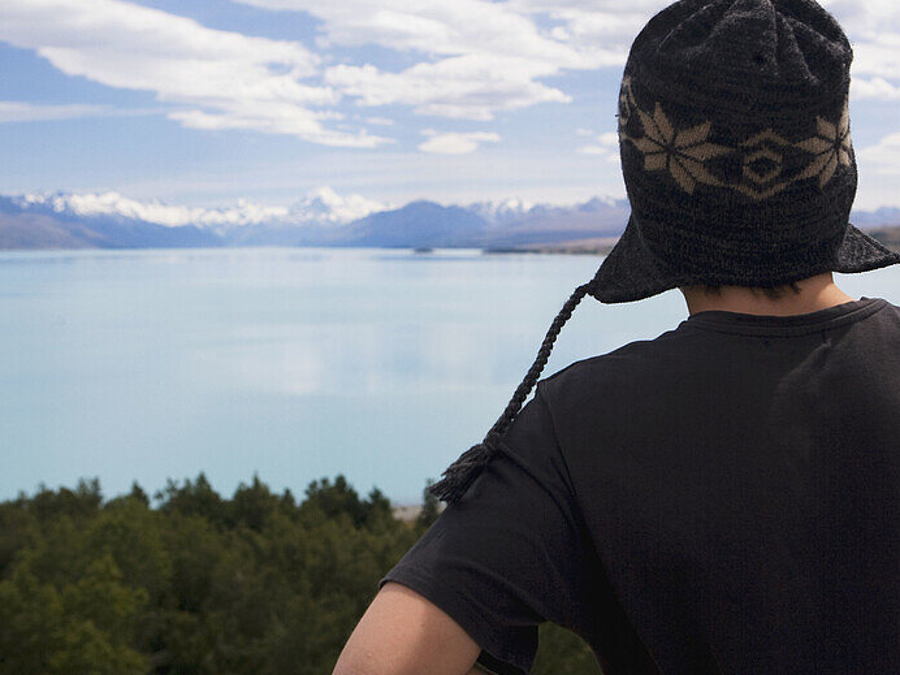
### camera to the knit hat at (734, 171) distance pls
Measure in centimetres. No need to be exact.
Depth: 105 cm.

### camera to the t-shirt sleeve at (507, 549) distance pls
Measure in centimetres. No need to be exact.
Depth: 97 cm.

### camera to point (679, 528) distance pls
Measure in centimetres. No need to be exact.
Depth: 99 cm.

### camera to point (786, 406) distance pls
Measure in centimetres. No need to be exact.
Depth: 100 cm.

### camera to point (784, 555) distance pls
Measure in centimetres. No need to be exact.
Depth: 100 cm.

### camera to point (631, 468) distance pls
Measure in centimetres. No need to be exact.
Depth: 99 cm.

